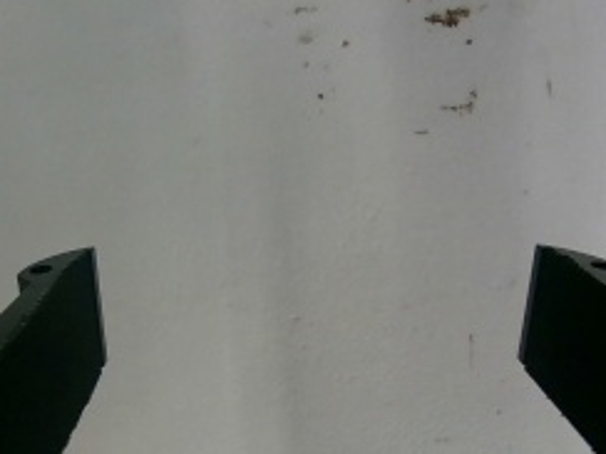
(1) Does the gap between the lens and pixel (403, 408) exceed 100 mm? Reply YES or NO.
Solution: YES
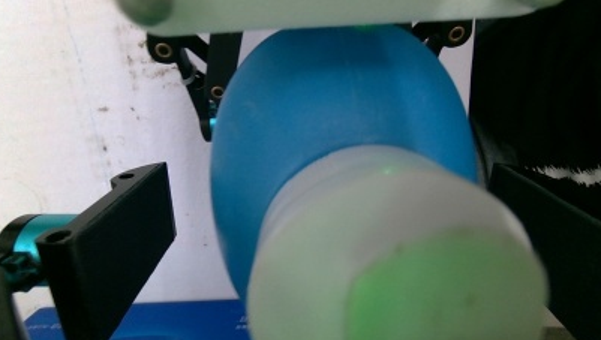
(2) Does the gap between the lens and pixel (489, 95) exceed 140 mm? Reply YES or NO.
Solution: YES
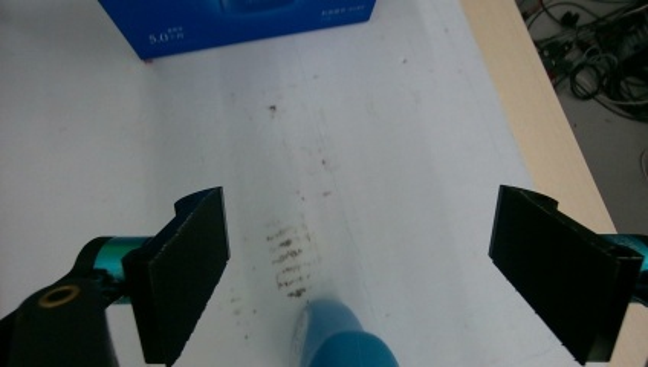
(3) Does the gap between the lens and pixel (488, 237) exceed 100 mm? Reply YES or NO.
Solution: YES
